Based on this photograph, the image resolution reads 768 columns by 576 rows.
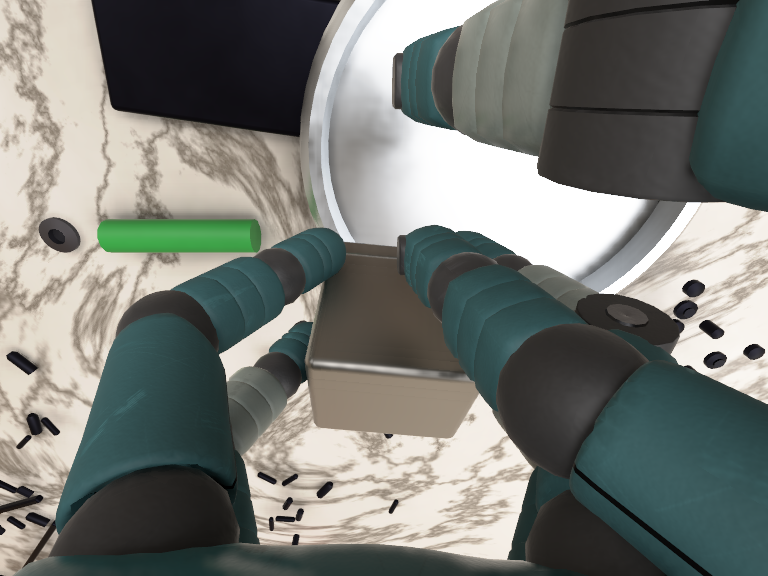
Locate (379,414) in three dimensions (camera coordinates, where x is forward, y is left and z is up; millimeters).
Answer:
(118, 1, -40)

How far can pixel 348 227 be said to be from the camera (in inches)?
13.49

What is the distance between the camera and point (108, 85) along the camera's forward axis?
0.990 feet

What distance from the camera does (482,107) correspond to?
0.044 m

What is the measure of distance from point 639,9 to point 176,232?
381 millimetres

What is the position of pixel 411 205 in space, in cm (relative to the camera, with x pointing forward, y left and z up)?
(33.2, -2.4, 7.3)

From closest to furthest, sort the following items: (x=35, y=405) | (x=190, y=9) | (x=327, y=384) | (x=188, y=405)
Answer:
1. (x=188, y=405)
2. (x=327, y=384)
3. (x=190, y=9)
4. (x=35, y=405)

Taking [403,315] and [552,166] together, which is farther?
[403,315]

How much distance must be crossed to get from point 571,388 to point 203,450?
4.6 centimetres

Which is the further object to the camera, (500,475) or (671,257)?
(500,475)

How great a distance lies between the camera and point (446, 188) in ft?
1.066

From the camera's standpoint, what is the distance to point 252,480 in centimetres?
55.8

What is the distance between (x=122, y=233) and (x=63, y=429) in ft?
1.154

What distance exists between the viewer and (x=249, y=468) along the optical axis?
54.5 cm

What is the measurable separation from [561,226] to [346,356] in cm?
30.4

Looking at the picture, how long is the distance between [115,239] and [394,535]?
1.961 ft

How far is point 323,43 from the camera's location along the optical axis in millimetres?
254

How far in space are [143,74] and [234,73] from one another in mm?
72

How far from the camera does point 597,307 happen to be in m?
0.075

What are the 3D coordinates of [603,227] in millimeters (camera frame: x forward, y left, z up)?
(341, -199, 55)

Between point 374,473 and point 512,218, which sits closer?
point 512,218

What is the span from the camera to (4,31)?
0.294 m

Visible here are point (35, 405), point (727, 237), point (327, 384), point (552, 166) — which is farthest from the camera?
point (35, 405)
